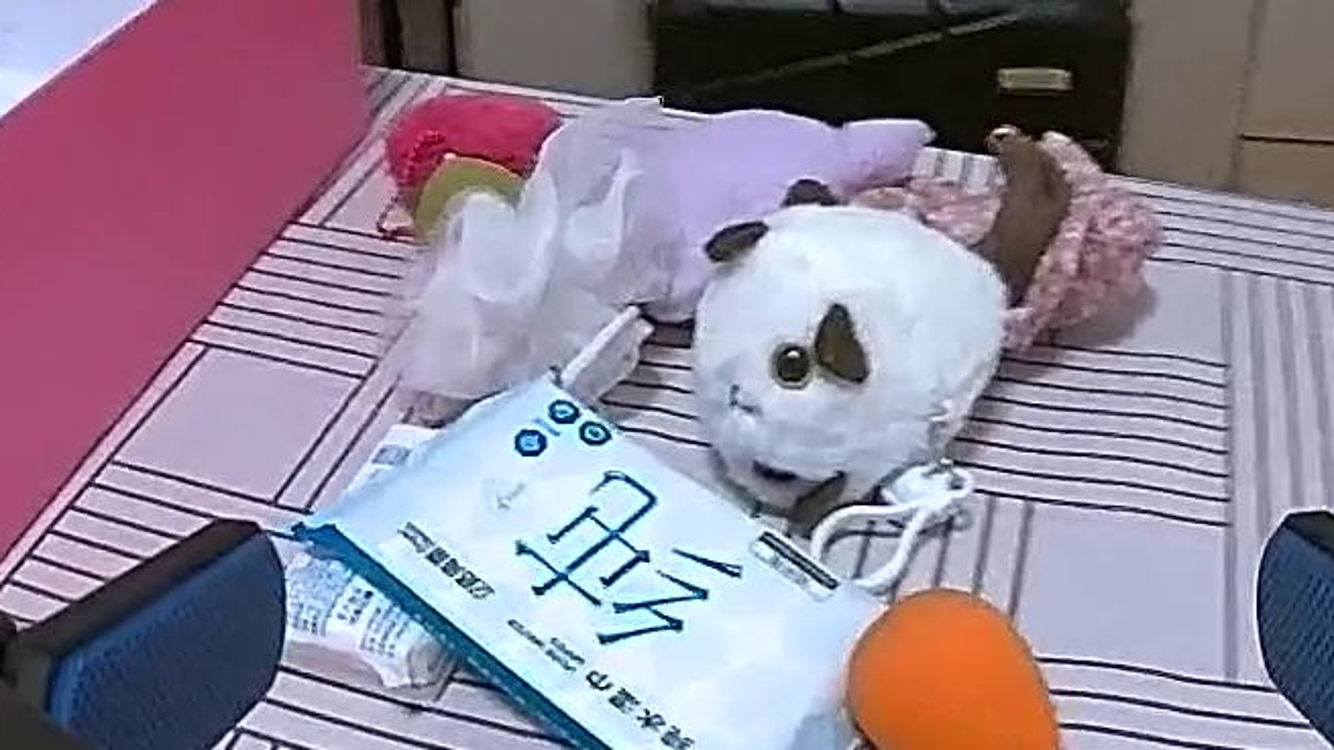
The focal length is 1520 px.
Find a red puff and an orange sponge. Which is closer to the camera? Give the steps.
Red puff: at (455, 125), depth ≈ 49.9 cm
Orange sponge: at (941, 685), depth ≈ 30.5 cm
Depths: 30.5 < 49.9
Closer: orange sponge
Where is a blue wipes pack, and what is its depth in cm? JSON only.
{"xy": [601, 583], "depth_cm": 33.2}
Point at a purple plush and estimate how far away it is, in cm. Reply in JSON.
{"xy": [713, 170], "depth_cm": 48.3}
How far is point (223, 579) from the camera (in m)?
0.110
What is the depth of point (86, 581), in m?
0.355
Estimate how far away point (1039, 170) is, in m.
0.450
